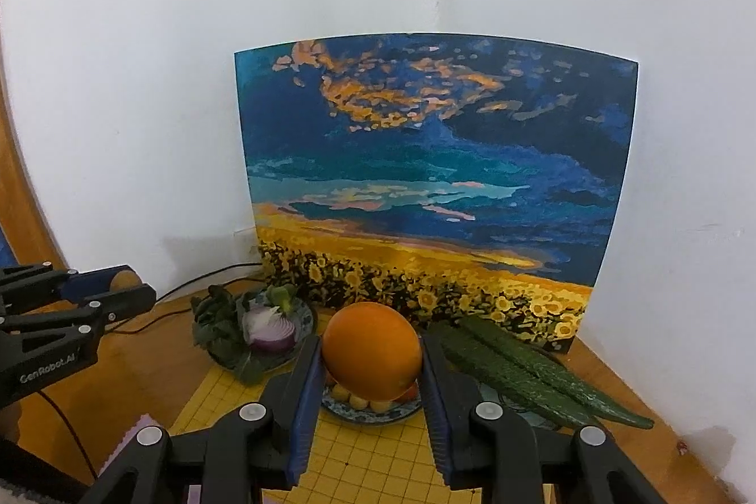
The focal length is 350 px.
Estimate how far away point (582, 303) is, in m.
0.388
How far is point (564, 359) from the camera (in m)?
0.425
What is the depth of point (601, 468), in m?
0.053
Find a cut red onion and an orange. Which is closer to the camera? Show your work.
Cut red onion: at (271, 329), depth ≈ 44.0 cm
Orange: at (374, 350), depth ≈ 10.0 cm
Depths: 10.0 < 44.0
Closer: orange
